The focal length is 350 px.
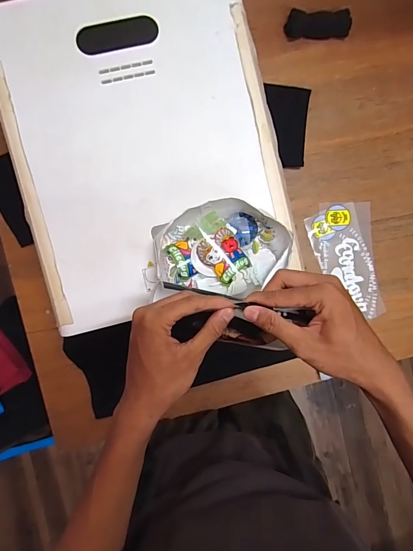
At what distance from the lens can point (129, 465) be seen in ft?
1.050

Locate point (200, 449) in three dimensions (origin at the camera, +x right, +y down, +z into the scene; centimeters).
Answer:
(-0.8, 25.4, 49.2)

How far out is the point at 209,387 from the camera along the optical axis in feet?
2.274

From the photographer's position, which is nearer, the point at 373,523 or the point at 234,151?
the point at 234,151

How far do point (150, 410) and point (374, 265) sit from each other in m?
0.601

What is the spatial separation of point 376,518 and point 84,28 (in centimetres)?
199.5

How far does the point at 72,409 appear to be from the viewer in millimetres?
670

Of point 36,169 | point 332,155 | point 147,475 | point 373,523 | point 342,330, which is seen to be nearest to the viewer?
point 342,330

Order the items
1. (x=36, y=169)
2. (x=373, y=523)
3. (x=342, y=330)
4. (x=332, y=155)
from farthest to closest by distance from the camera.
(x=373, y=523), (x=332, y=155), (x=36, y=169), (x=342, y=330)

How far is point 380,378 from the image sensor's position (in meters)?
0.310

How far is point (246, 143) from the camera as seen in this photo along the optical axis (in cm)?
55.4

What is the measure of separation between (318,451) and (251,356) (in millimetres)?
1097

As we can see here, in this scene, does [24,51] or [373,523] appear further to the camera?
[373,523]

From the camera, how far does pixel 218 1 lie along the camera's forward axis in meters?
0.553

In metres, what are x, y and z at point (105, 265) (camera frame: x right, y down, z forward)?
(-0.156, -0.014, 0.533)

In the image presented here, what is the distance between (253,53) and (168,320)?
475 mm

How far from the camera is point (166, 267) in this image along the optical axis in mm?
529

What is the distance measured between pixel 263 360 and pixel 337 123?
524 mm

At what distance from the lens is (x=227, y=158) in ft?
1.820

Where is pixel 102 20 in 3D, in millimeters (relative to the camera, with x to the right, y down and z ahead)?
(-157, -385, 543)

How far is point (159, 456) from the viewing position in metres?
0.494

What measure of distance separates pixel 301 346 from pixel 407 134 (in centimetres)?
66.3
